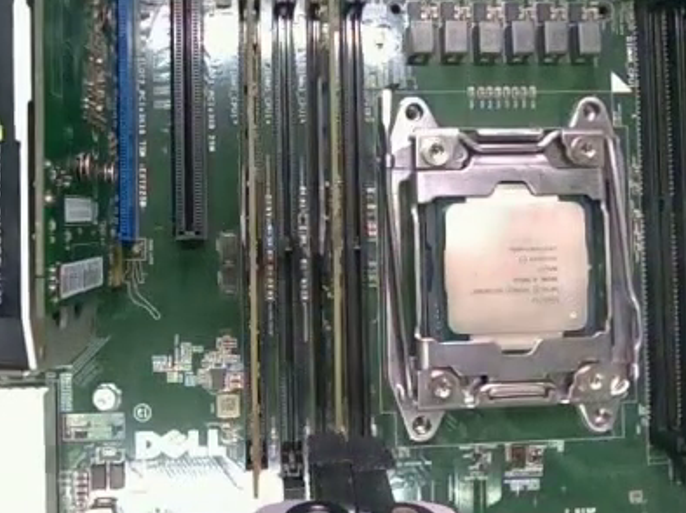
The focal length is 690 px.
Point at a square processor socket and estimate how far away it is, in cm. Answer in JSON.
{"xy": [517, 246], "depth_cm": 20.4}
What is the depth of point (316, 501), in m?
0.126
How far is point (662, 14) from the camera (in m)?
0.212
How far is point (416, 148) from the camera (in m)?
0.206
